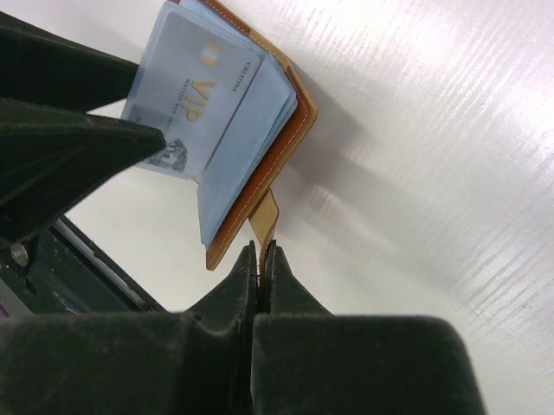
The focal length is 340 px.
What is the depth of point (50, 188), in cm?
14.6
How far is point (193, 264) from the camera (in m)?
0.263
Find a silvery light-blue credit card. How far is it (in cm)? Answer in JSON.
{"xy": [196, 69], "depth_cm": 17.3}
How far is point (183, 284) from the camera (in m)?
0.274
